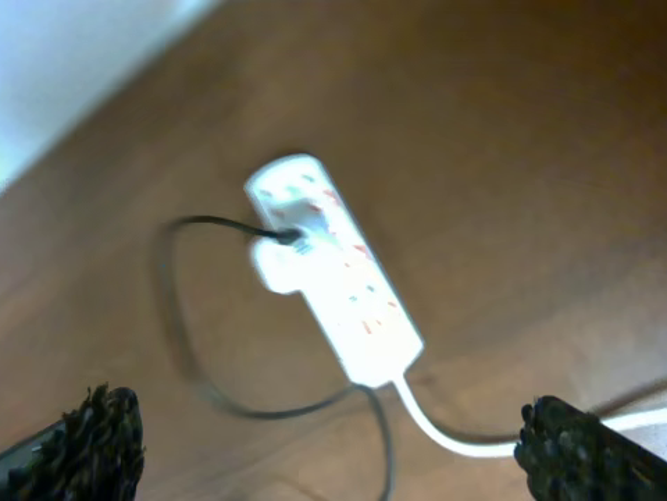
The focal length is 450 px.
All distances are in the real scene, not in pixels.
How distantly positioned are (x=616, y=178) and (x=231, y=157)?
329 millimetres

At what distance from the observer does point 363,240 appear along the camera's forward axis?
0.39 meters

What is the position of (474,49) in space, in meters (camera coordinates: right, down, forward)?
(0.116, -0.165, 0.368)

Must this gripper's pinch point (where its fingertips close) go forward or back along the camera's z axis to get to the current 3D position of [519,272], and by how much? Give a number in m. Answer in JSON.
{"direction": "forward", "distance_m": 0.262}

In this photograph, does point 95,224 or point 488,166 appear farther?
point 95,224

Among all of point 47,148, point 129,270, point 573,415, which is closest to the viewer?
point 573,415

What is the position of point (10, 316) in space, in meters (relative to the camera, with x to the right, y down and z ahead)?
(-0.371, 0.076, 0.519)

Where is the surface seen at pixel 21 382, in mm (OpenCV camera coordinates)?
(-355, 149, 513)

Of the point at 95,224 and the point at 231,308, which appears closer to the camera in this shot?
the point at 231,308

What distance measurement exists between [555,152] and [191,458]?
0.43 meters

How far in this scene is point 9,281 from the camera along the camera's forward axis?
1.706 feet

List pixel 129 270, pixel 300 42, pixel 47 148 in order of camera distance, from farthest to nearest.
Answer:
pixel 47 148, pixel 129 270, pixel 300 42

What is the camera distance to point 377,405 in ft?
1.28

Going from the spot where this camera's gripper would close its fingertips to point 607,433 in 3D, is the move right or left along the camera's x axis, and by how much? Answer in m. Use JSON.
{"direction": "right", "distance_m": 0.044}

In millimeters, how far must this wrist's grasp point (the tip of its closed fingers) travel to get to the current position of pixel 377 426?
321

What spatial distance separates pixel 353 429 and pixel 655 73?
1.217 ft

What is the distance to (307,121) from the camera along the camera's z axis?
0.41 m

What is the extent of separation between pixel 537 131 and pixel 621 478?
1.104 feet

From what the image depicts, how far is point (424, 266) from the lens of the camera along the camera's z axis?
37.9cm

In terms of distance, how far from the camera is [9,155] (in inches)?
19.21

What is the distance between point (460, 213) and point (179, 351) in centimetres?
29.9

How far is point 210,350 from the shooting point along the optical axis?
44.0 centimetres

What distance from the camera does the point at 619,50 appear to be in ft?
1.10

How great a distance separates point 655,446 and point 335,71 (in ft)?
1.29

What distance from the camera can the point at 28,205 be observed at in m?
0.51

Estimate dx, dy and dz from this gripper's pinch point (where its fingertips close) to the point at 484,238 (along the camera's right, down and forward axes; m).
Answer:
(0.122, -0.044, 0.270)

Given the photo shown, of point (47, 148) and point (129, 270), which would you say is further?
point (47, 148)
